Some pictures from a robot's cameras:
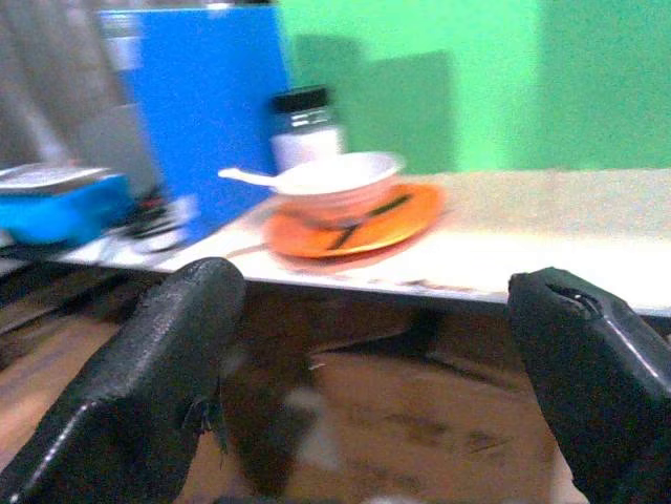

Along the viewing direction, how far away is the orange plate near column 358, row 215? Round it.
49 cm
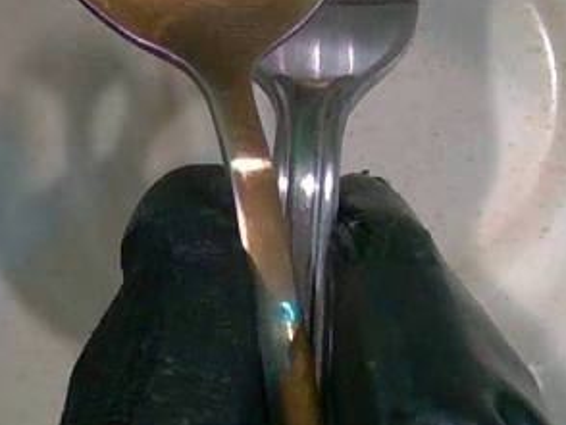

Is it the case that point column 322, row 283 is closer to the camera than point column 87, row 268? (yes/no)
Yes
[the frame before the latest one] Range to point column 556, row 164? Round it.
59 cm
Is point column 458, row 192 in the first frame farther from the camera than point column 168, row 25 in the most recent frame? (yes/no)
Yes
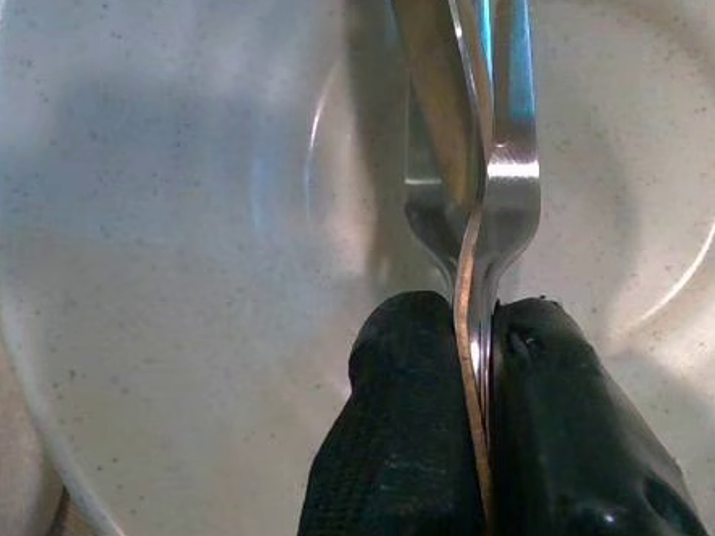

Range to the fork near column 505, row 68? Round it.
11 cm
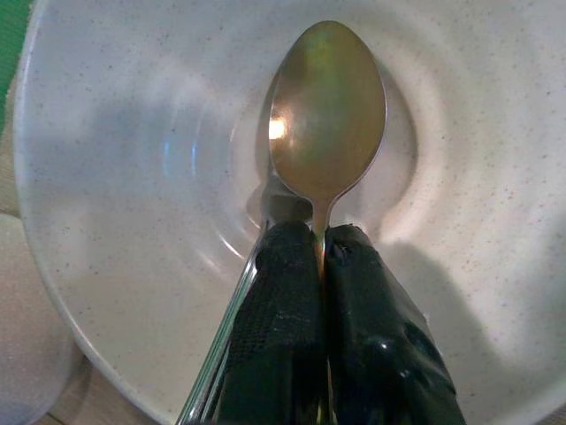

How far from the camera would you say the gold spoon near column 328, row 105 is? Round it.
12 cm
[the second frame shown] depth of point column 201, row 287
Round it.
7 cm
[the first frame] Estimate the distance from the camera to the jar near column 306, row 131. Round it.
64 cm
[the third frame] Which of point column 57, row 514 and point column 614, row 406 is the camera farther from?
Point column 57, row 514
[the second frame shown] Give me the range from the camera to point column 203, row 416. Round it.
6 cm
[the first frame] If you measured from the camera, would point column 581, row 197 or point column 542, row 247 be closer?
Point column 542, row 247
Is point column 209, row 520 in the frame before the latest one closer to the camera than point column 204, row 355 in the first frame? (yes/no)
No
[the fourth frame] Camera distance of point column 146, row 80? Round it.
13 cm
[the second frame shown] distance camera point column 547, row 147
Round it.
15 cm
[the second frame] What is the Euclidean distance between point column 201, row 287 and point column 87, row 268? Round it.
7 cm
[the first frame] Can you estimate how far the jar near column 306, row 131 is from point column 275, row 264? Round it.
26 cm
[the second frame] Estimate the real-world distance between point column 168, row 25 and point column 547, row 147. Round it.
8 cm
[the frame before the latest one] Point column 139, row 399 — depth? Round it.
12 cm
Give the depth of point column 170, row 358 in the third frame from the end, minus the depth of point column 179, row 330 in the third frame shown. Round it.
-6 cm
